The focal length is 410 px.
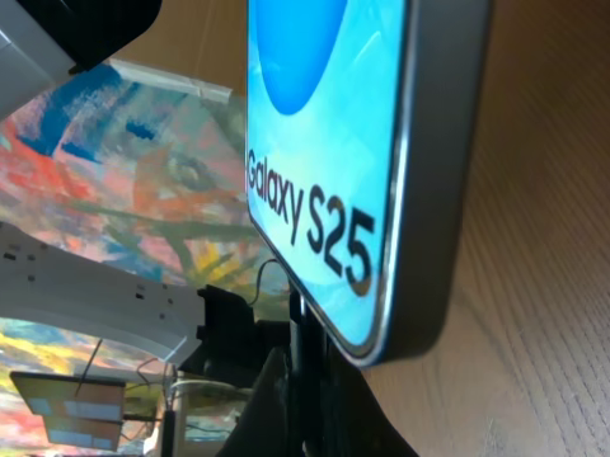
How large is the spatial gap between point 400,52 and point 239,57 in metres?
0.85

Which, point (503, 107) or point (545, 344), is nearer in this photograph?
point (545, 344)

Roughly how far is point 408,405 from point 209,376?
0.630 ft

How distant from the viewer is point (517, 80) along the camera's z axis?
11.25 inches

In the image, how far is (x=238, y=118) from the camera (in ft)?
2.99

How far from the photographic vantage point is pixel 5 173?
975 millimetres

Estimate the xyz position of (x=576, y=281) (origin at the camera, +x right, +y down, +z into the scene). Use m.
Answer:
(0.149, 0.029, 0.229)

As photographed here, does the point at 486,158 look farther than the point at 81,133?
No

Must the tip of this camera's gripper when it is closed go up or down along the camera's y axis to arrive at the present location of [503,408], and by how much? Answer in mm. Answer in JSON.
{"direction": "down", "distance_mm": 78}

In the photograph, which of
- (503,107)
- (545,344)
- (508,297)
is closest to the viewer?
(545,344)

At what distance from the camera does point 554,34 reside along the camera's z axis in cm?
26.3

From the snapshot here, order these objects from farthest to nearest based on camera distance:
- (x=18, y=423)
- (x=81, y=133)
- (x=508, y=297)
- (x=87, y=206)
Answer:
1. (x=18, y=423)
2. (x=87, y=206)
3. (x=81, y=133)
4. (x=508, y=297)

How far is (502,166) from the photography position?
0.29 m

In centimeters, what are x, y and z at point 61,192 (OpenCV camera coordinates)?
(-62.1, -9.3, 103.3)

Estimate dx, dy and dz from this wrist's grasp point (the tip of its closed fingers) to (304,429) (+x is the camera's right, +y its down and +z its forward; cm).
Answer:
(0.2, -0.4, -3.2)

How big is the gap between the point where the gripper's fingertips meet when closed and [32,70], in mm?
194

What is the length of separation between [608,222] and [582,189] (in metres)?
0.03

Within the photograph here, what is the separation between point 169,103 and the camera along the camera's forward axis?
87.2 centimetres

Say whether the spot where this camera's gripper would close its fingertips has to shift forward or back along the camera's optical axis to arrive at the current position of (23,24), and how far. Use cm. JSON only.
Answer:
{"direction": "forward", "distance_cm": 8.3}

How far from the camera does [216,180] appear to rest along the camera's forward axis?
41.12 inches

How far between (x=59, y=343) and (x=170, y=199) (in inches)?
42.07

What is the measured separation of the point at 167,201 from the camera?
1085mm

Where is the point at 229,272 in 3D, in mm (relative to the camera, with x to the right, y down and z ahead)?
(-248, 143, 1346)

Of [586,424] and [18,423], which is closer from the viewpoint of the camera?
[586,424]

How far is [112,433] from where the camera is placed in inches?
79.13

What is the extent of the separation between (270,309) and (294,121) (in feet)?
1.49

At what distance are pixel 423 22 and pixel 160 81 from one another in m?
0.90
